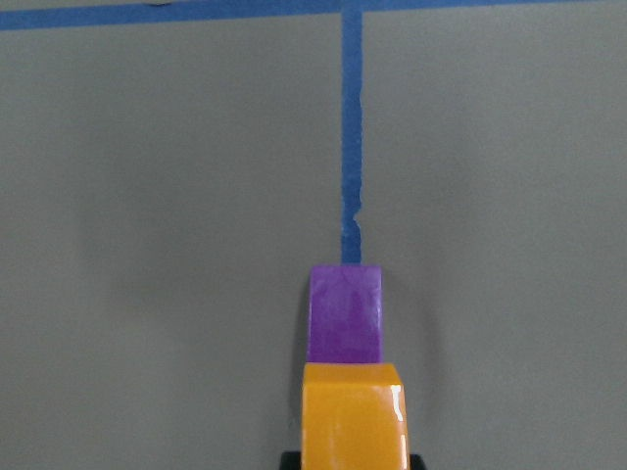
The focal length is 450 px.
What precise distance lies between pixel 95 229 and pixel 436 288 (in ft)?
0.565

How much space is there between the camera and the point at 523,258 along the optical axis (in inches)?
8.27

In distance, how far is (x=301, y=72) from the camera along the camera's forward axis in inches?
8.64

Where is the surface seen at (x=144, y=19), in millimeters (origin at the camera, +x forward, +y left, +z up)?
(227, 85, 108)

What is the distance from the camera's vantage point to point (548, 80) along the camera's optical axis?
0.208 metres

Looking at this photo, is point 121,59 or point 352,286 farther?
point 121,59

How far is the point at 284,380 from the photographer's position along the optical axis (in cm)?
22.2

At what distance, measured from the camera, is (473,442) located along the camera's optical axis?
21.3cm

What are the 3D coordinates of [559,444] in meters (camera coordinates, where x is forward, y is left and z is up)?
(0.209, -0.114, -0.098)

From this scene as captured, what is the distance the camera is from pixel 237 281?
224mm

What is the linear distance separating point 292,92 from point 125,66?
86 mm

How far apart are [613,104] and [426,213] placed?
0.097 m

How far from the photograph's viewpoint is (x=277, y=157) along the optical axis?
22.1 cm

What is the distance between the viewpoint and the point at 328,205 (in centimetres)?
21.9

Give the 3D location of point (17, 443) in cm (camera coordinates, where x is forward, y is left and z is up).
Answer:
(23.7, 15.6, -11.0)

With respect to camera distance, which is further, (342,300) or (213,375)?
(213,375)

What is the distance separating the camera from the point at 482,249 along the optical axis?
0.212 meters

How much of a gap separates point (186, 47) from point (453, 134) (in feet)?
0.450

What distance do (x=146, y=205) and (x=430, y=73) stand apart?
0.153 m

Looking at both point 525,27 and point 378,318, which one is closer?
point 378,318

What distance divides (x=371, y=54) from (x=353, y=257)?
0.097m
